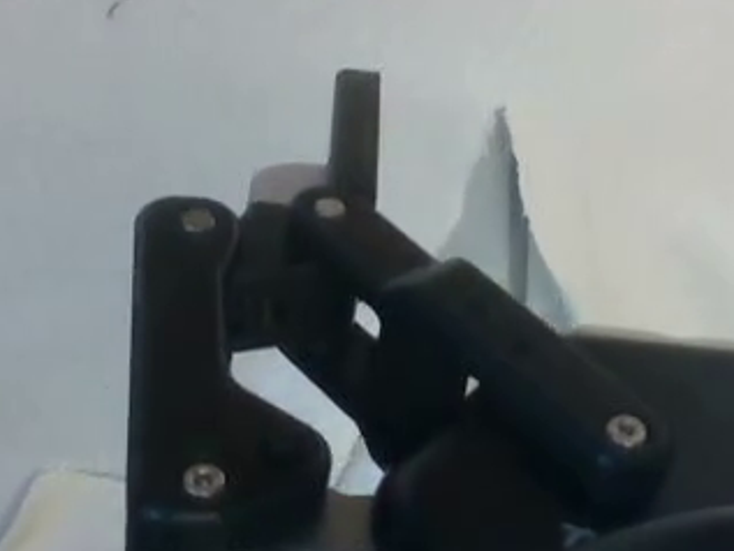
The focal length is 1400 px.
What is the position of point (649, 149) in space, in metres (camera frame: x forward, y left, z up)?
(0.592, -0.119, 0.053)

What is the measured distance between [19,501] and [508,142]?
13.41 inches

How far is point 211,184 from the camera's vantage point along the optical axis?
1.998ft

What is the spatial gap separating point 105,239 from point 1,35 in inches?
4.22

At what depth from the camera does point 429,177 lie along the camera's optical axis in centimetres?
60.4

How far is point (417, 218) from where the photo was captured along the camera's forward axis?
620 mm

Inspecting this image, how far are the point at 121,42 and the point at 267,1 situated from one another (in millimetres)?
61

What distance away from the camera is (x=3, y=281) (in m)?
0.649

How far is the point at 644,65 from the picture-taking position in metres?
0.564

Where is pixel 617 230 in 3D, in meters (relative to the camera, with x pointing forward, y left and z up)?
(0.621, -0.111, 0.020)

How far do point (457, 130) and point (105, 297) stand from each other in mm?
186

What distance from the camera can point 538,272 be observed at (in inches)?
24.65

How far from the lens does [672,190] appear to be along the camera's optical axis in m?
0.607

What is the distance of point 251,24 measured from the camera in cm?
55.4

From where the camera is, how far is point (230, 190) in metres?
0.611

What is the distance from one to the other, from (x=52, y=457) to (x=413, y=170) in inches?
10.36

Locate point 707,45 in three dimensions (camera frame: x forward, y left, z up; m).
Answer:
(0.558, -0.135, 0.091)
